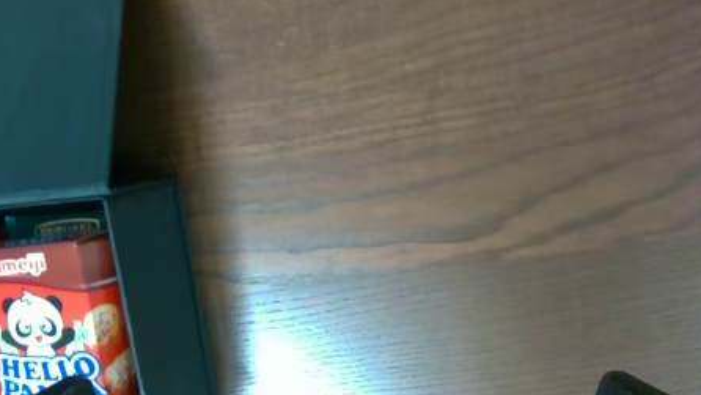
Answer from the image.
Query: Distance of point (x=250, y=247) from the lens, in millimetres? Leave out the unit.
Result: 311
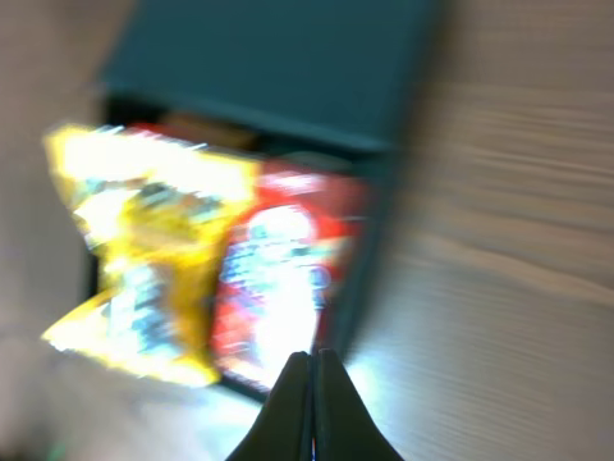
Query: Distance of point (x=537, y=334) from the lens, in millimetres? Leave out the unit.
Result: 284
